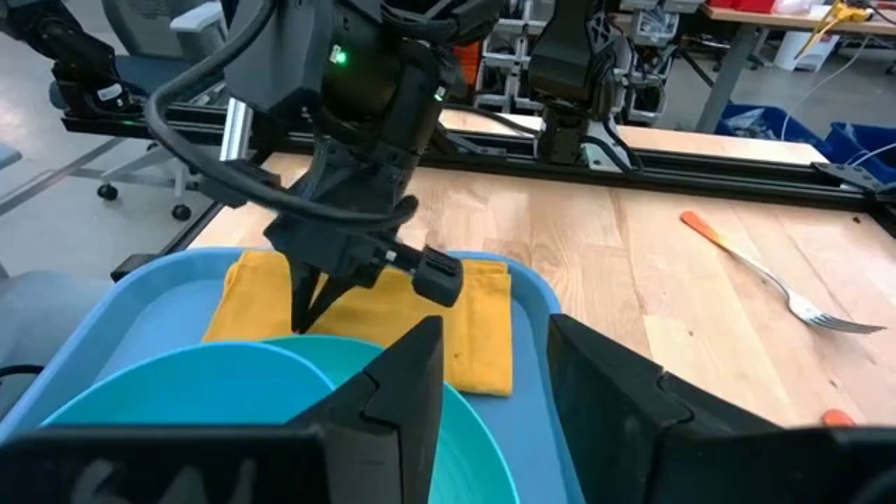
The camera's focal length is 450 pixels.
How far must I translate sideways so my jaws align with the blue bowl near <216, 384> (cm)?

left by 13.0cm

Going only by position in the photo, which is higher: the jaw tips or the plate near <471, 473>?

the jaw tips

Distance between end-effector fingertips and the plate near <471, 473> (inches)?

6.9in

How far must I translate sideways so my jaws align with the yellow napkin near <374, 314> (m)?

left by 0.072m

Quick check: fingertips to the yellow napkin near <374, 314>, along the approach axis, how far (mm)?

223mm

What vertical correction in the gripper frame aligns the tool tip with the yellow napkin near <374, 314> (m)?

down by 0.115m

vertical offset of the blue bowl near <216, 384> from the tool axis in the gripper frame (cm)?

down by 8.6cm

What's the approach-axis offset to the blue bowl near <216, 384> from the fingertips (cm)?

9.4cm

